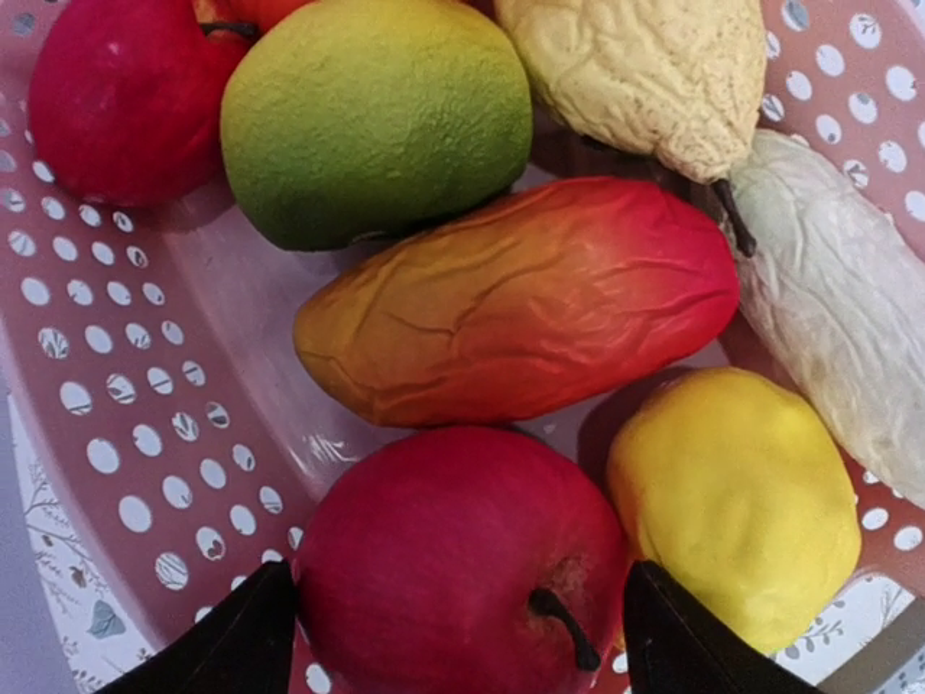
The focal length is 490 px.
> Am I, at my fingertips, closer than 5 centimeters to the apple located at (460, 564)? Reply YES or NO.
YES
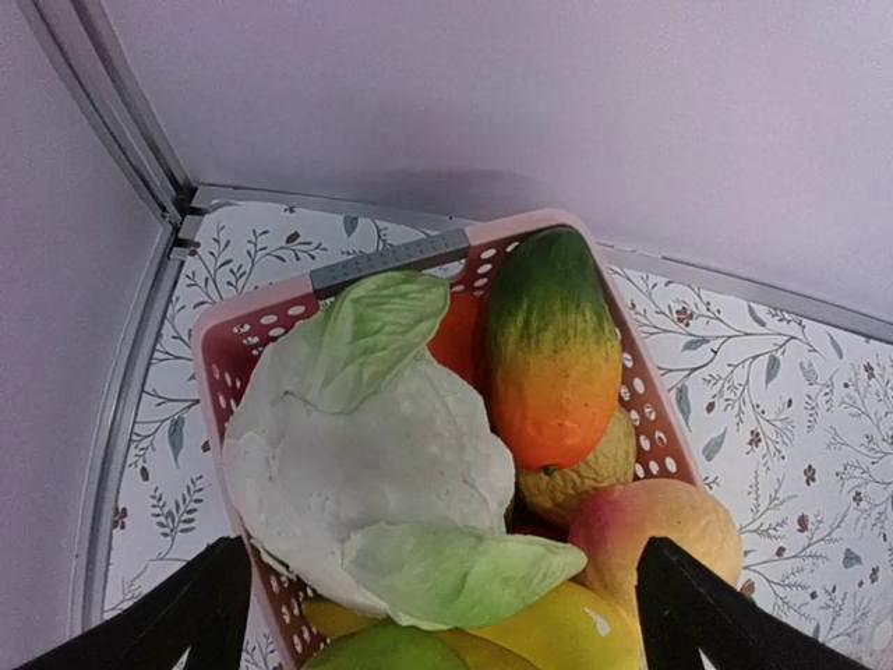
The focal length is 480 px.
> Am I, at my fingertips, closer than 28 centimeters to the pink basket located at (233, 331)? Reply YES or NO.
YES
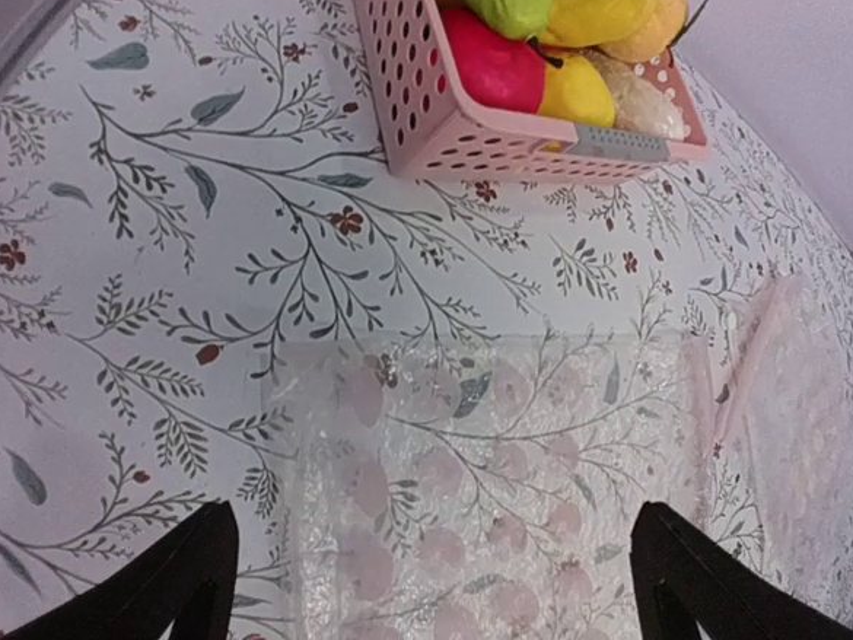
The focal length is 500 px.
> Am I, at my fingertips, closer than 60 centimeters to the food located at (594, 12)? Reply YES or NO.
YES
